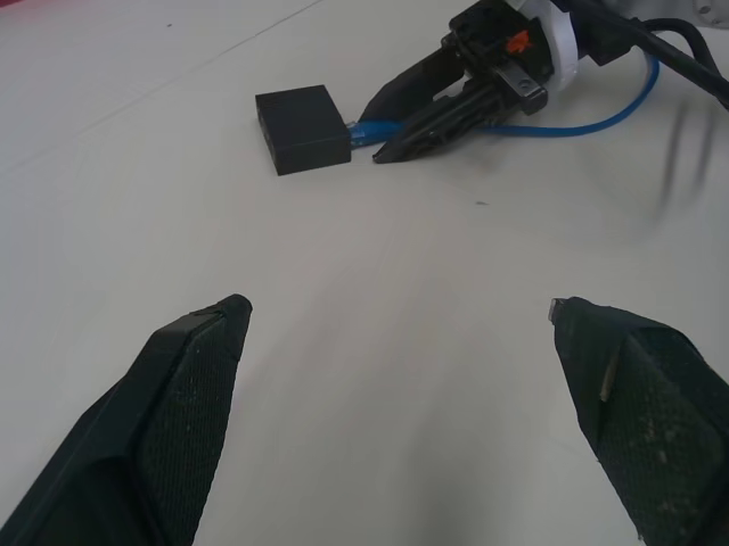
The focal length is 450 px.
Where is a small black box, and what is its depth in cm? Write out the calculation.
Location: (308, 137)
Edge pixels: (264, 136), (342, 120)
Apparent size = √((342 − 264)² + (136 − 120)²) = 80 px
Real size ≈ 4.5 cm
Depth = focal length × real size ÷ apparent size = 450 × 4.5 ÷ 80 = 25.3 cm
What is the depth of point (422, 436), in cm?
16.2
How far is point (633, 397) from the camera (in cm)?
7.1
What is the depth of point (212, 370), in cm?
8.1
